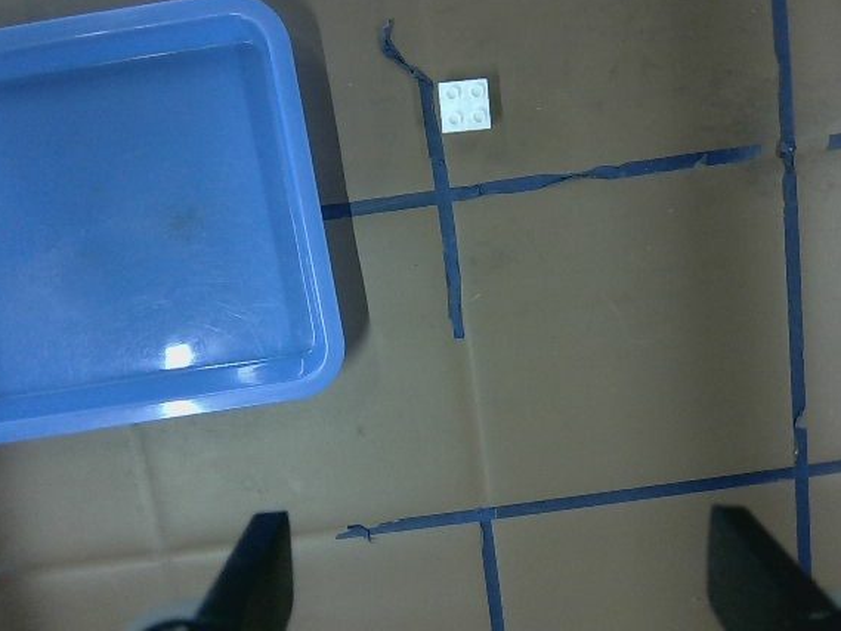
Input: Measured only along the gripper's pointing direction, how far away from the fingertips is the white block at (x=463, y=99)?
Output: 11.7 inches.
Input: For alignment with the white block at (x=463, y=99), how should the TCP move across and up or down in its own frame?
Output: Left: 0.1 inches, up: 5.6 inches.
